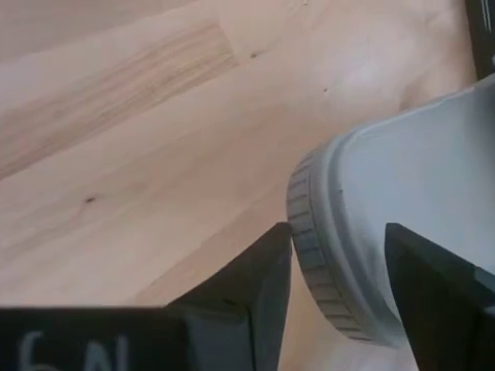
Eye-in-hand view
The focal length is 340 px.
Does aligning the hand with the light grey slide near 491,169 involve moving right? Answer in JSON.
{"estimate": true}
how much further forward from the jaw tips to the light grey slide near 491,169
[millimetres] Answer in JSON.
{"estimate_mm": 67}
